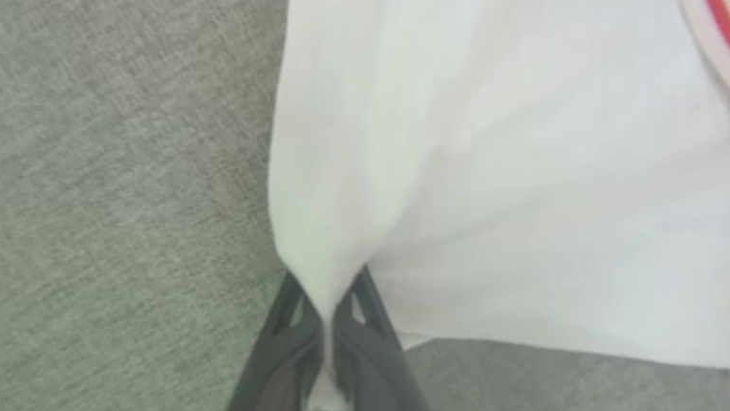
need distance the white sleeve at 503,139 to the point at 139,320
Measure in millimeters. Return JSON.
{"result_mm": 88}
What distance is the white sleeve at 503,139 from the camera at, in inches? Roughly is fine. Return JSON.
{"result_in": 4}
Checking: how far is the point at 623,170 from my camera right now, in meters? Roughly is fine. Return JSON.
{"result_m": 0.10}
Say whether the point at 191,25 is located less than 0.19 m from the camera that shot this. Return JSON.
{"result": true}
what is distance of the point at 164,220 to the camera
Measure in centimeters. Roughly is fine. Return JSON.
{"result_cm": 10}
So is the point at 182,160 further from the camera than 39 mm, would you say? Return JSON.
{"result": true}
